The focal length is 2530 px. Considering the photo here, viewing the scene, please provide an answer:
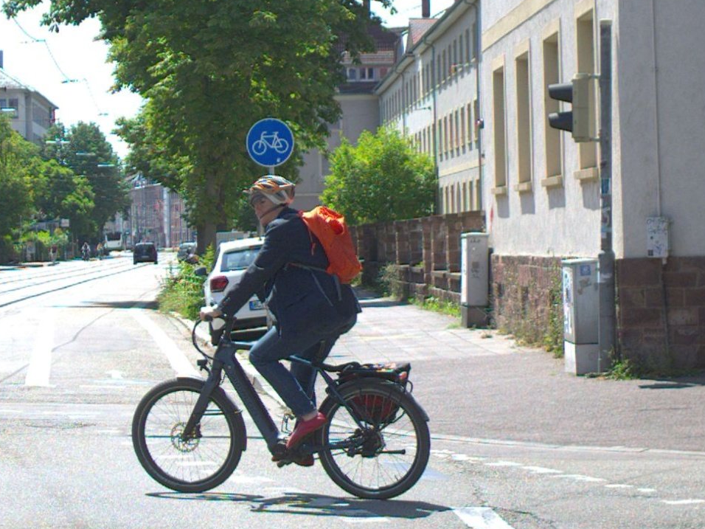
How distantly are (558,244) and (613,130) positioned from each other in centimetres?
393

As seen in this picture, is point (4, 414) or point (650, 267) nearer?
point (4, 414)

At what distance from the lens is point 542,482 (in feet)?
51.6

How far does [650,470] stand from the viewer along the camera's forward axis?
16952 mm

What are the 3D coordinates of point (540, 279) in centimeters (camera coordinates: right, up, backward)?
(234, -20, -3168)

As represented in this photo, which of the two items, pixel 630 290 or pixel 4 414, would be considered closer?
pixel 4 414

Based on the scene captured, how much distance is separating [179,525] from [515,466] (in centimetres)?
418

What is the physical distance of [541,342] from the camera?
29863mm

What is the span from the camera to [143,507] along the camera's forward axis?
14.2 m

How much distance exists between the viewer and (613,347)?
2395 centimetres

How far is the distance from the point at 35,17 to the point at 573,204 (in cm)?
3886

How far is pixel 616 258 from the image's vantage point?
986 inches

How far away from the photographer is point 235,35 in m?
51.2

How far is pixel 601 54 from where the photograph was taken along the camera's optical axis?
26081mm

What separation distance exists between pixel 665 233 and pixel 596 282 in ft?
3.13

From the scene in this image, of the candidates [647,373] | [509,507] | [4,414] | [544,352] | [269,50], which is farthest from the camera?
[269,50]

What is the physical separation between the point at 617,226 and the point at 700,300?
213 centimetres

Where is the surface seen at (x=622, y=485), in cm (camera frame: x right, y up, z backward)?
(166, -135, -1569)

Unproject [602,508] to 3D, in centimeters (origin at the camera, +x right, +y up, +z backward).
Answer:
(140, -135, -1421)

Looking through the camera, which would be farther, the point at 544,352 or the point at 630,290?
the point at 544,352

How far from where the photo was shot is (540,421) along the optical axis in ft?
69.0

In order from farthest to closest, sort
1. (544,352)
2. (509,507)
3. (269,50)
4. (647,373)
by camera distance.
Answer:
(269,50)
(544,352)
(647,373)
(509,507)

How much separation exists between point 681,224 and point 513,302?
11.7m
